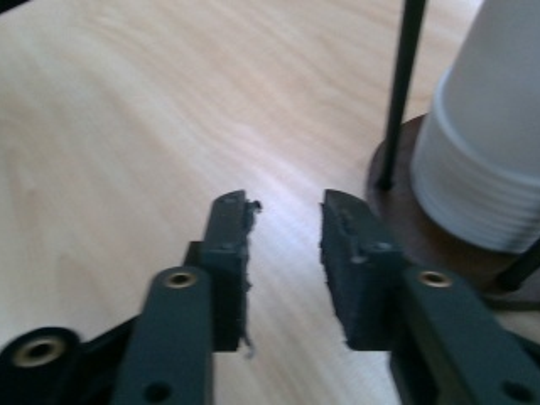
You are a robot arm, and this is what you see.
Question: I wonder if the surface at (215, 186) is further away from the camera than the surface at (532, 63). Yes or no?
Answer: yes

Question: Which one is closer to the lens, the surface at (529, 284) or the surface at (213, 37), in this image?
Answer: the surface at (529, 284)

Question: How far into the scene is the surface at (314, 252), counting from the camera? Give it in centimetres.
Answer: 17.8 centimeters

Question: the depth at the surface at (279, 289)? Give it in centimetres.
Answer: 17.0 centimeters

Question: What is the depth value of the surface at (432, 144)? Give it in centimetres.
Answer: 14.7 centimeters

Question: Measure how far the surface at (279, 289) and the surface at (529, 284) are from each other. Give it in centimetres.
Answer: 10.0 centimeters

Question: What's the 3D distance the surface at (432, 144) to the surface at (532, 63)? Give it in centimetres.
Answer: 4.8 centimeters

